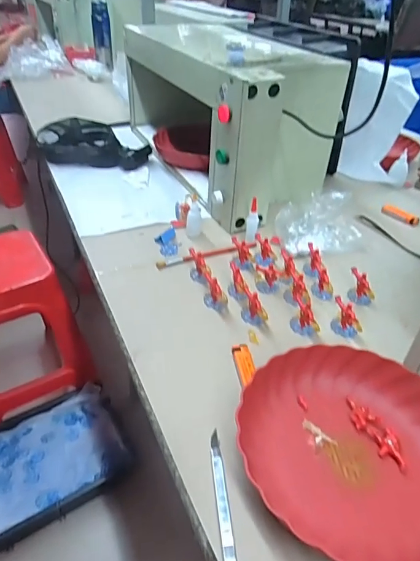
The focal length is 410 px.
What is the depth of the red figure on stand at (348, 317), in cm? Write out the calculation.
Edges: (335, 296), (353, 338)
True size ~ 6.7 cm
Size in pixels = sqrt((353 - 335)**2 + (338 - 296)**2) = 46 px
Distance = focal length * true size / size in pixels = 410 * 6.7 / 46 = 59.7 cm
